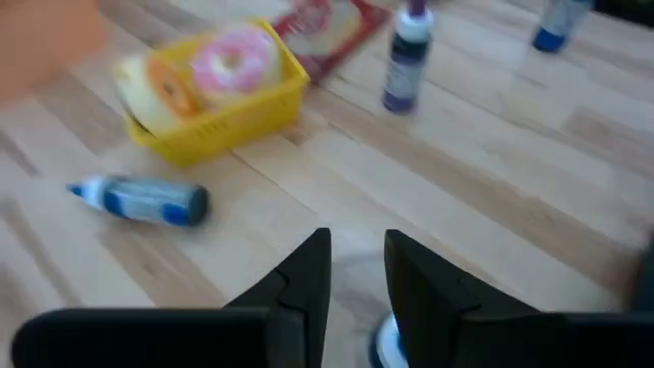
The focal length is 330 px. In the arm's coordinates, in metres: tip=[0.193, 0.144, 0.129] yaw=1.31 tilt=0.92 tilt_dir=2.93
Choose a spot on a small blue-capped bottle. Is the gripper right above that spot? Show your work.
Small blue-capped bottle: pixel (383, 347)
Going straight down, the gripper lands at: (354, 322)
Error right in the picture ~ 0.018 m
Error up in the picture ~ -0.017 m
Picture right, in the arm's axes = (cos(yaw), sin(yaw)) = (cos(1.31), sin(1.31)) = (0.258, 0.966)
Picture up, in the arm's axes = (-sin(yaw), cos(yaw)) = (-0.966, 0.258)
Move = error right * picture right + error up * picture up = 0.018 * (0.258, 0.966) + (-0.017) * (-0.966, 0.258) = (0.021, 0.013) m
Target = tip + move = (0.193, 0.144) + (0.021, 0.013) = (0.214, 0.157) m
Distance to move = sqrt(0.021**2 + 0.013**2) = 0.025 m
Lined up (within 0.02 m)? 0.025 >= 0.02, so no
